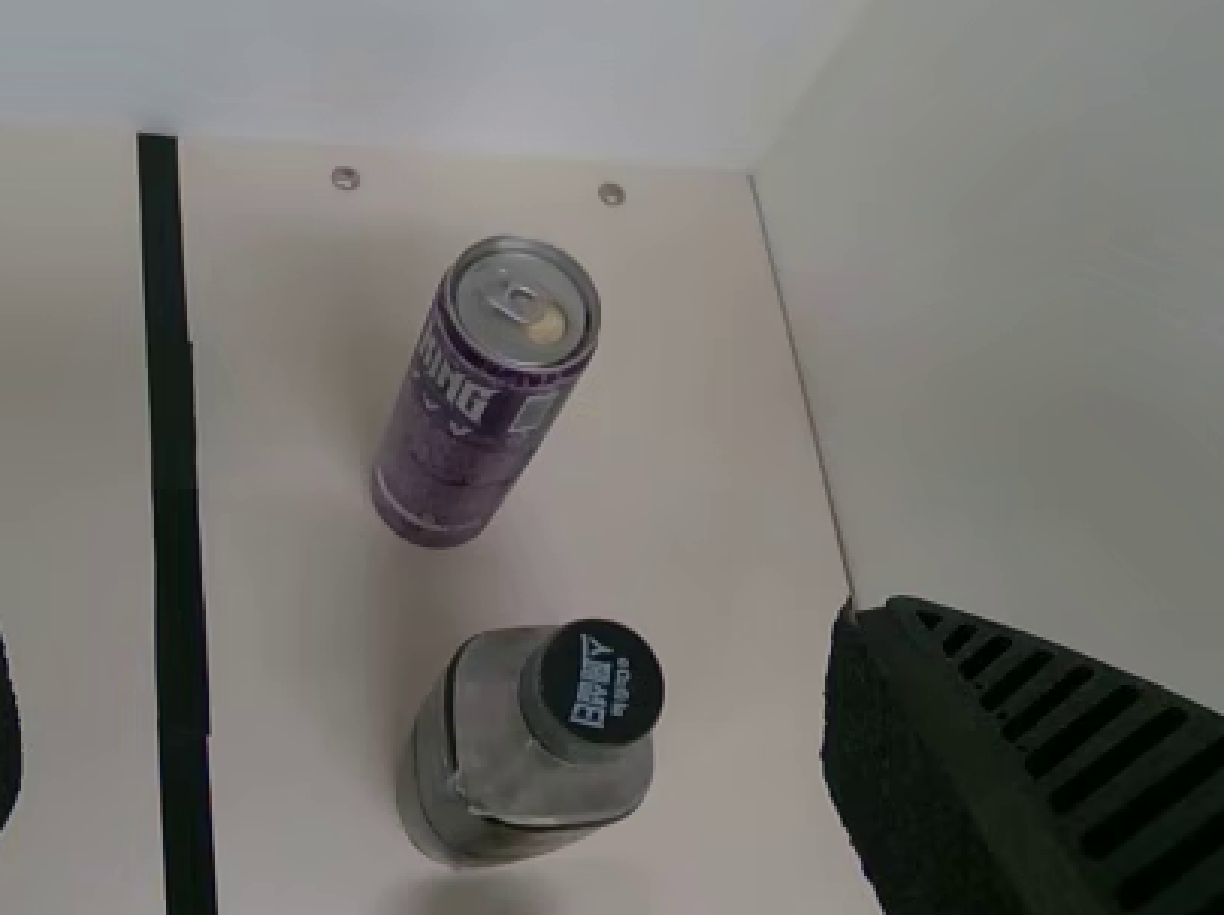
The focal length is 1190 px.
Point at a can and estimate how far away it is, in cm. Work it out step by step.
Position in the image: (509, 342)
Endpoints: (412, 359), (547, 427)
Size in pixels = sqrt((547 - 412)^2 + (427 - 359)^2) = 151 px
Real size ≈ 5.3 cm
Depth = focal length * real size / size in pixels = 1190 * 5.3 / 151 = 41.8 cm
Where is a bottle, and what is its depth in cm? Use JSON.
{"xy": [527, 756], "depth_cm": 35.6}
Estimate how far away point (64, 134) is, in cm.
55.2
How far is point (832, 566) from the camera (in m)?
0.575
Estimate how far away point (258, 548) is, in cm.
50.2
